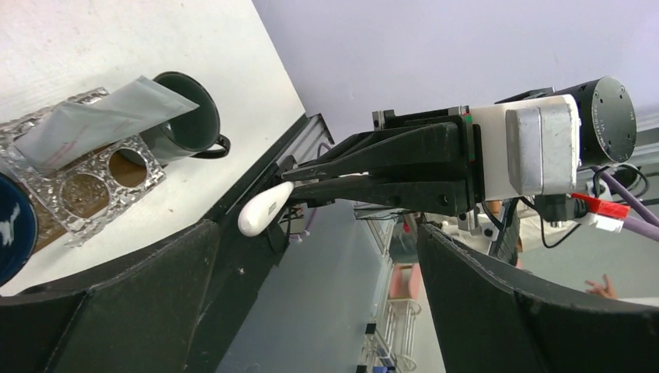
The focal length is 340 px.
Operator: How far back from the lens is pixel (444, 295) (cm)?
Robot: 11.1 centimeters
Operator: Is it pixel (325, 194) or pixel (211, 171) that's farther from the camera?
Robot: pixel (211, 171)
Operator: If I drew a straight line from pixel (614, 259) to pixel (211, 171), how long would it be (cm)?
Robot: 307.5 centimeters
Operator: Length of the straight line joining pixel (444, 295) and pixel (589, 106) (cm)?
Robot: 17.3 centimeters
